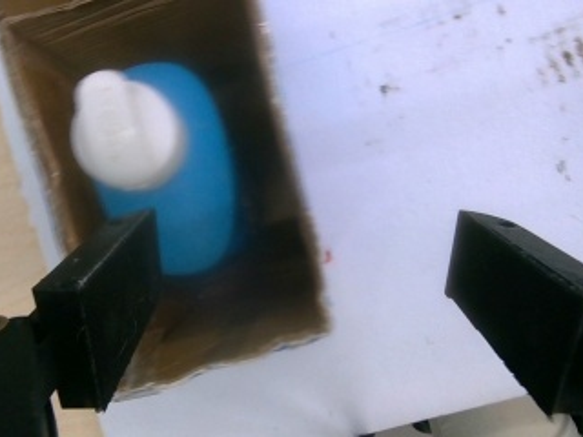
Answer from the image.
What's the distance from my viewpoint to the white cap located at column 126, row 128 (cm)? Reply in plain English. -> From where the picture was taken, the white cap located at column 126, row 128 is about 11.1 cm away.
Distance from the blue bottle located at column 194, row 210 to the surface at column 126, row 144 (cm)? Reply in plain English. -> The Euclidean distance from the surface at column 126, row 144 to the blue bottle located at column 194, row 210 measures 3.8 cm.
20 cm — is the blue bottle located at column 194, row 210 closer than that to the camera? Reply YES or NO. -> YES
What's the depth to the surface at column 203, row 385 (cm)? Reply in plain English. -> In camera coordinates, the surface at column 203, row 385 has a depth of 31.6 cm.
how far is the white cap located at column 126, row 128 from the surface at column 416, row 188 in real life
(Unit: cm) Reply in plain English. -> The estimated distance from the white cap located at column 126, row 128 to the surface at column 416, row 188 is 24.4 cm.
